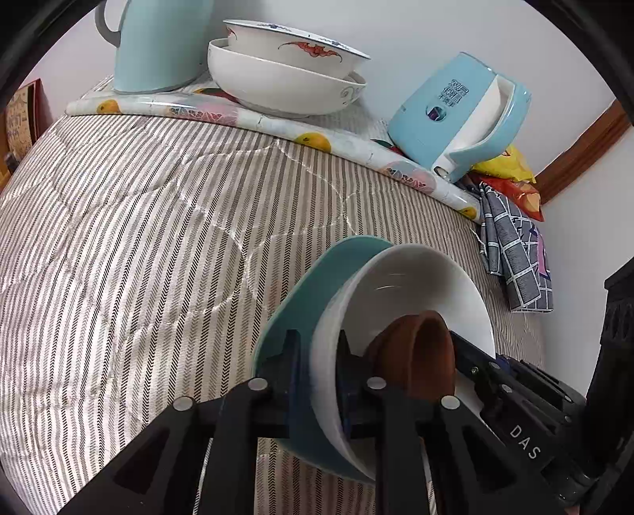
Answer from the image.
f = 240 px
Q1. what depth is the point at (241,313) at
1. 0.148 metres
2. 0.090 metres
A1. 1. 0.148 metres

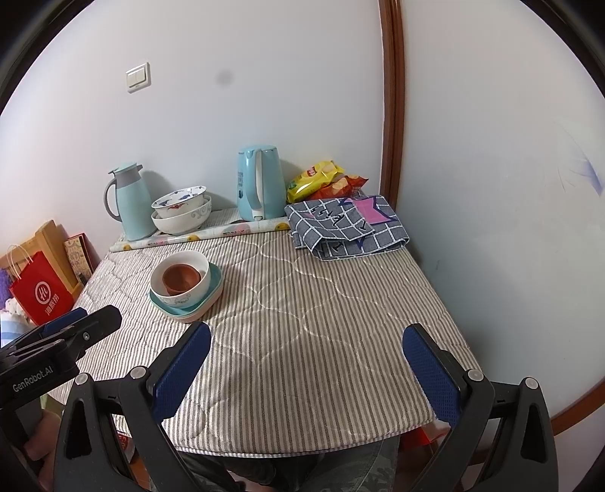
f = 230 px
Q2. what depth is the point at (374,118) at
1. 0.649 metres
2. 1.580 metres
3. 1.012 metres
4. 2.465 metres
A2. 1. 0.649 metres

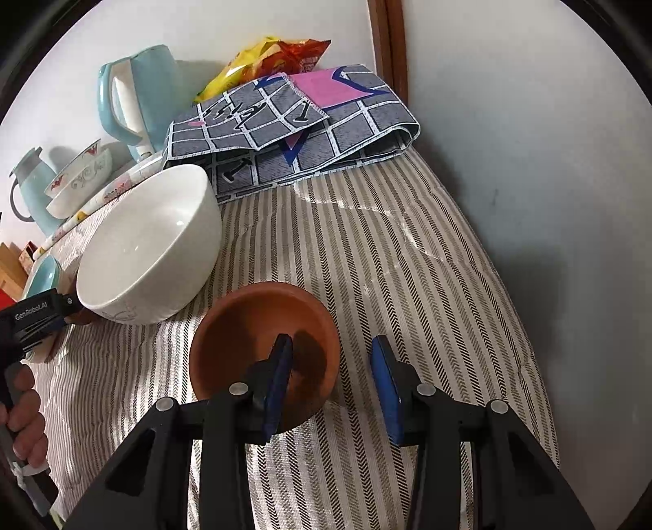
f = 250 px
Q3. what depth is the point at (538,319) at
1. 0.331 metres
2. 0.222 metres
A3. 2. 0.222 metres

